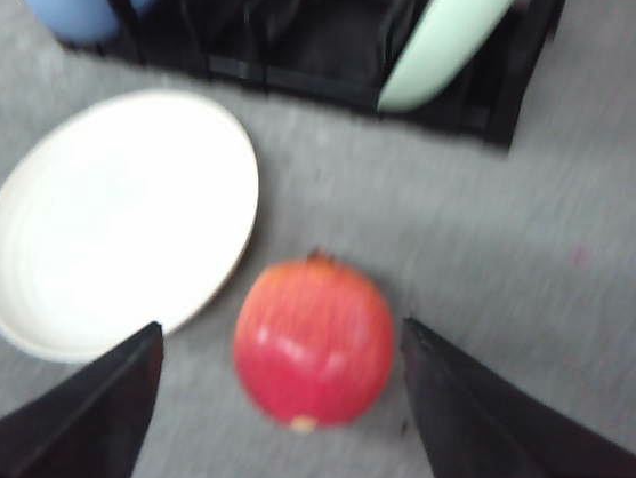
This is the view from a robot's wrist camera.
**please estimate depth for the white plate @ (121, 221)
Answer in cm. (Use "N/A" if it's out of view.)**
The distance between the lens and the white plate @ (121, 221) is 37.1 cm.

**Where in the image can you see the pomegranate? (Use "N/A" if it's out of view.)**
(315, 341)

